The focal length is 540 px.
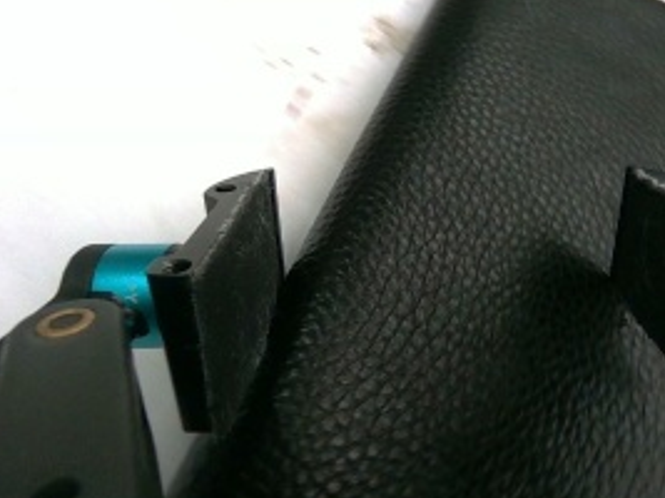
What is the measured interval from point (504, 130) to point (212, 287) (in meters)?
0.06

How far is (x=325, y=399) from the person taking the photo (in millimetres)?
80

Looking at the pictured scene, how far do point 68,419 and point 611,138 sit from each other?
107mm

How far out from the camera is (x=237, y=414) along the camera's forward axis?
81mm

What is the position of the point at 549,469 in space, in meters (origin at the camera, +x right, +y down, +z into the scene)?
(0.033, 0.033, 0.078)

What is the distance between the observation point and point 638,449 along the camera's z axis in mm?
80

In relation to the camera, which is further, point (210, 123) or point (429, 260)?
point (210, 123)

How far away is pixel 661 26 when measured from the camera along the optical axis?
0.13 m

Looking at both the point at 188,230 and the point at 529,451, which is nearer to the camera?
the point at 529,451

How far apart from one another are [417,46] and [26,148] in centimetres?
9.1

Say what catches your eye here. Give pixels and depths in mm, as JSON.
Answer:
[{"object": "case", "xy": [526, 312], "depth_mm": 88}]

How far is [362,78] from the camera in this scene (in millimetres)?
137

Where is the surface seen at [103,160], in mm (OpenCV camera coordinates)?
(-48, -19, 122)

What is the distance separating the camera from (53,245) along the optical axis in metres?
0.12

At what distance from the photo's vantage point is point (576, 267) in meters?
0.09

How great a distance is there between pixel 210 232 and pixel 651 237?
6.8 cm

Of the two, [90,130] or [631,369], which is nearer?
[631,369]

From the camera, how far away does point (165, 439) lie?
9.1 centimetres
